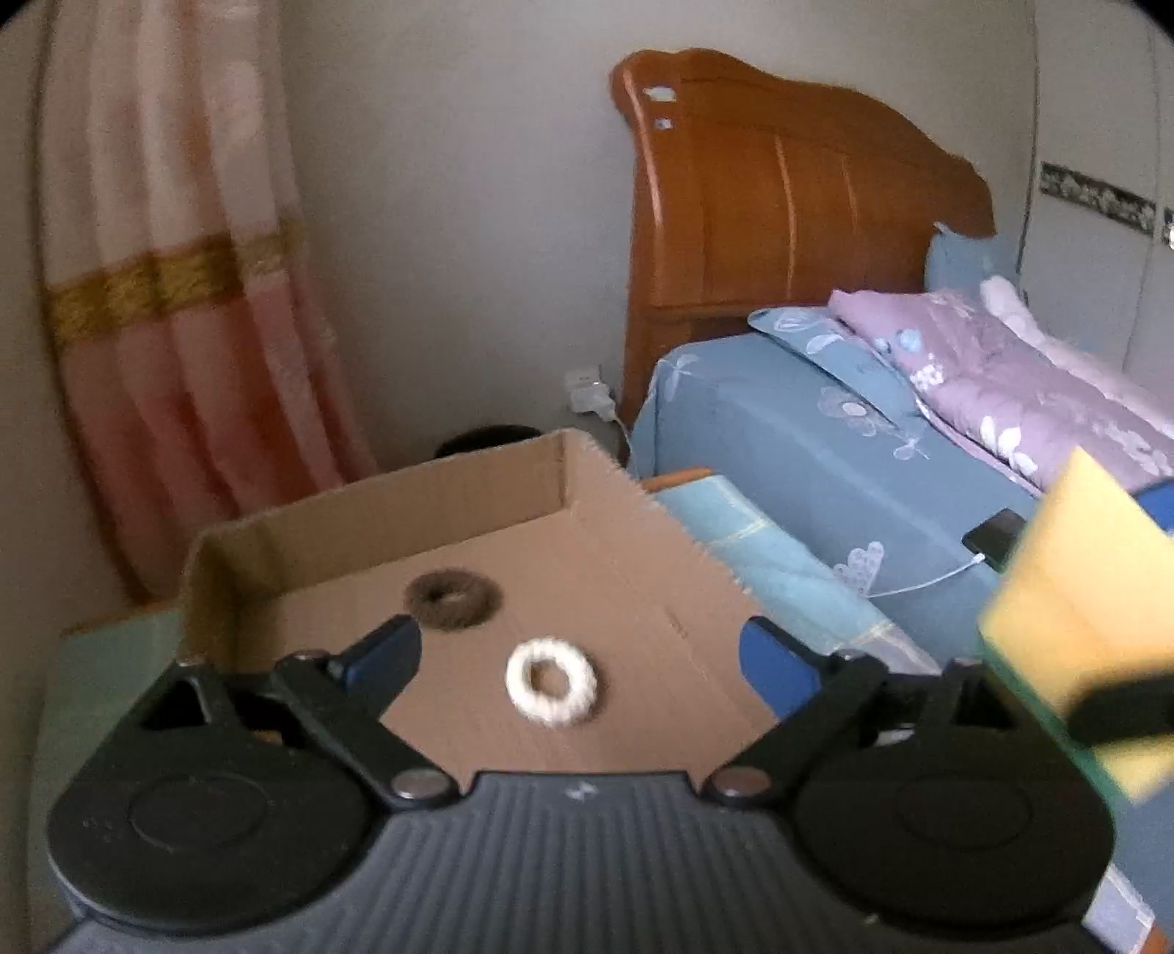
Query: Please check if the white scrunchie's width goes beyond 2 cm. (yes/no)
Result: Yes
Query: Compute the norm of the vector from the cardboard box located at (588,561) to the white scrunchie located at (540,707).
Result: Approx. 12.3 cm
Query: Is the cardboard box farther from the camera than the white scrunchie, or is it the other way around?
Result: The cardboard box
